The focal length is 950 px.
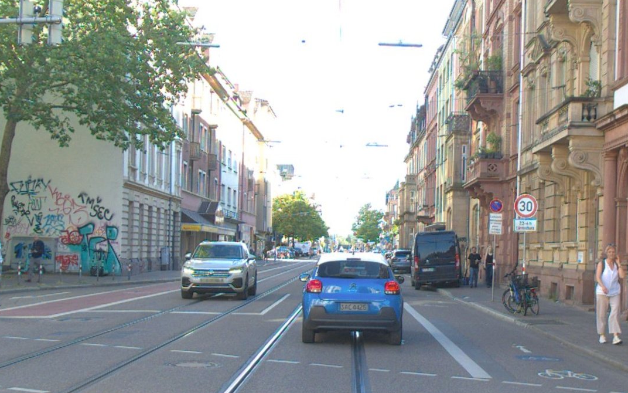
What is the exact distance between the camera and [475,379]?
1160cm

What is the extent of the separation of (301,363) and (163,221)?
44.2 metres

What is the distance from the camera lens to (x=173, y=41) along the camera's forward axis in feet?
125

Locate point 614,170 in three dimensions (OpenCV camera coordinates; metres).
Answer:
(7.74, -0.63, 24.00)

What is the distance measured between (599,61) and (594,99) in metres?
1.68

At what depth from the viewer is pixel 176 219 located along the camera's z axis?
201ft

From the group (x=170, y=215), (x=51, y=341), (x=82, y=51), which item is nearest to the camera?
(x=51, y=341)

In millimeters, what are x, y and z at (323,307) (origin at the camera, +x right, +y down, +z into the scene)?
(143, 1694, 15064)

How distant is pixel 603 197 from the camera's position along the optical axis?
24.8 metres

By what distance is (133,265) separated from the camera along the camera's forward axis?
43.6 m

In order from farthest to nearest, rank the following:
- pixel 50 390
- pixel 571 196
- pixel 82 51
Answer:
pixel 82 51
pixel 571 196
pixel 50 390

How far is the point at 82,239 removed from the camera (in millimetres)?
46003

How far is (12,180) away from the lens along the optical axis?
4621 centimetres

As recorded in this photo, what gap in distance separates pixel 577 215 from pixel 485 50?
23174 mm

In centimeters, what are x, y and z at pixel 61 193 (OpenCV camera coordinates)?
(-1206, -12, 4616)

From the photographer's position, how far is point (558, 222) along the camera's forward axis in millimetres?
31563

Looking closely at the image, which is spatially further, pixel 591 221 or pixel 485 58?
pixel 485 58

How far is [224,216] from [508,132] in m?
35.2

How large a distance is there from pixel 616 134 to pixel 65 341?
14727mm

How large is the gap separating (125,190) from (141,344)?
31.9 meters

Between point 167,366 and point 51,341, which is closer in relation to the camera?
point 167,366

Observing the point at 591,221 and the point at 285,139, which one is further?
the point at 285,139

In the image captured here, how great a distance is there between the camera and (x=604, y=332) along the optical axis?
16616 millimetres
